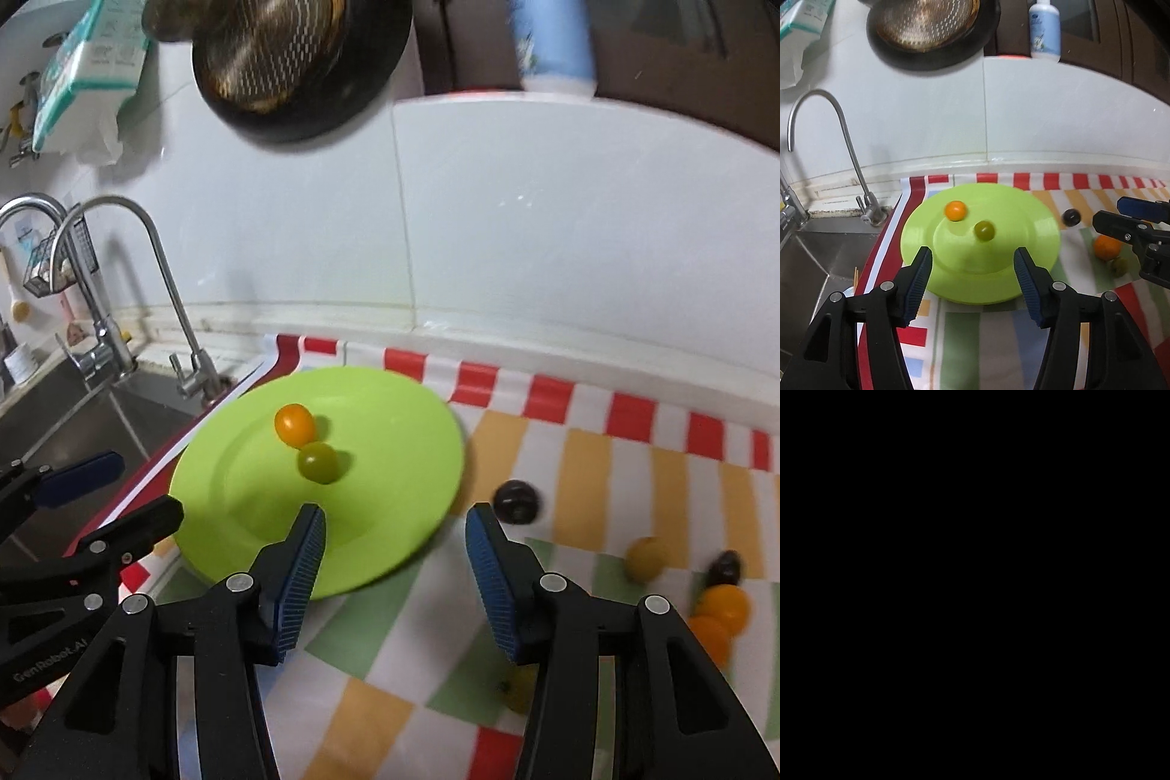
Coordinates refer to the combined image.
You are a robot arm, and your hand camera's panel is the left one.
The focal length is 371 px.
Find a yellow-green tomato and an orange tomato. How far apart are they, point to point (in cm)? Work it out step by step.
Yellow-green tomato: pixel (318, 461), depth ≈ 24.3 cm
Orange tomato: pixel (294, 423), depth ≈ 26.8 cm
Offset in the image plane ≈ 3.5 cm
Depth offset = 26.8 - 24.3 = 2.5 cm
Distance = √(offset in the image plane² + depth offset²) = √(3.5² + 2.5²) = 4.3 cm
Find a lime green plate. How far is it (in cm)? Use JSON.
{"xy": [390, 432], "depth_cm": 27.6}
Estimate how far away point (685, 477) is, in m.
0.209
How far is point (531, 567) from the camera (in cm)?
8.2
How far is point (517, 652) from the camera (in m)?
0.063
